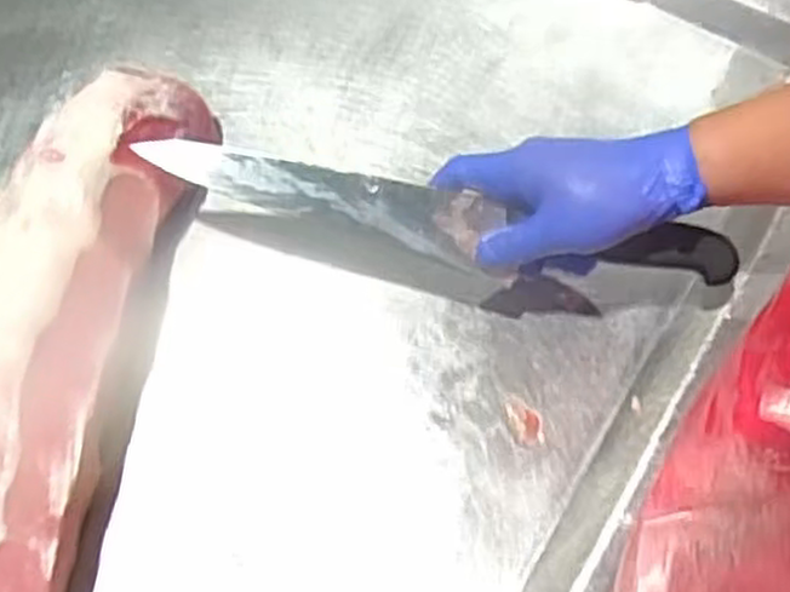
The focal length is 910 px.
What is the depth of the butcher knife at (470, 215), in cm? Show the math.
Edges: (140, 158), (739, 257)
Physical span across the view ≈ 36.3 cm
Span in pixels = √((739 - 140)² + (257 - 158)²) = 607 px
Distance = focal length · physical span / span in pixels = 910 · 36.3 / 607 = 54.4 cm
